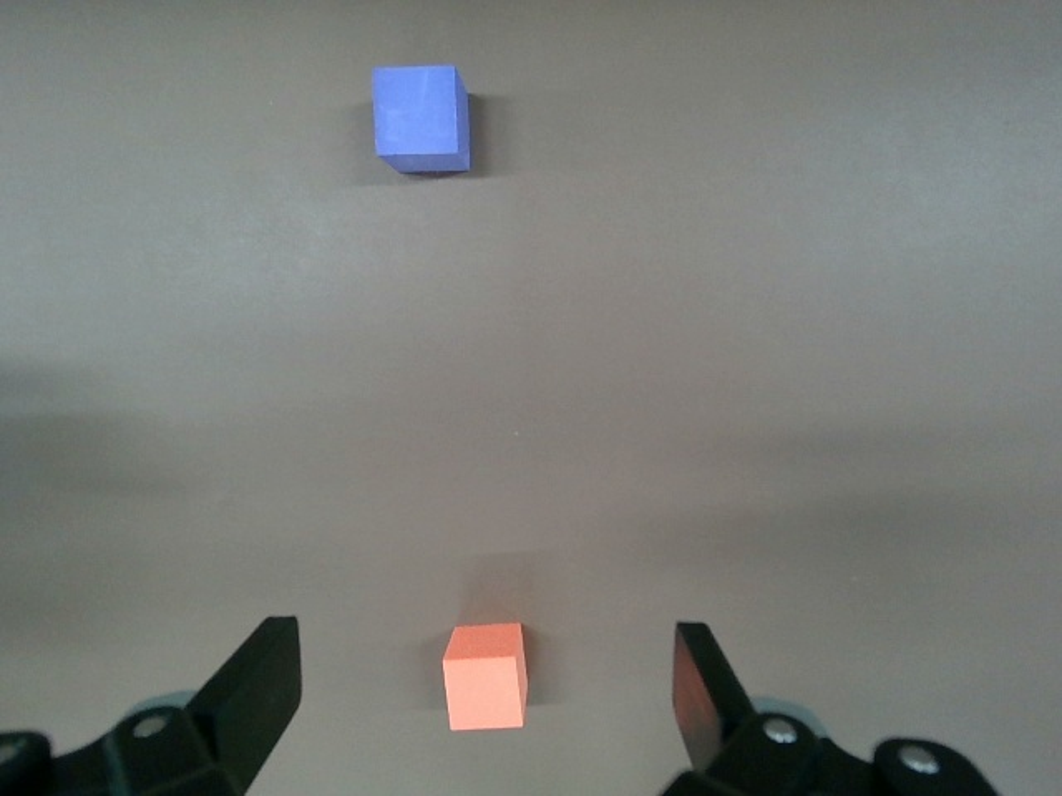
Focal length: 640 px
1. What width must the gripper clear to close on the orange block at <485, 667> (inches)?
around 2.5 in
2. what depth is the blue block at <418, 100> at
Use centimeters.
around 45.2 cm
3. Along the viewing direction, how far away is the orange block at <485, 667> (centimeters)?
around 51.7 cm
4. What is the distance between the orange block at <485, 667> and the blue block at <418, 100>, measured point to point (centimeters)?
around 43.5 cm
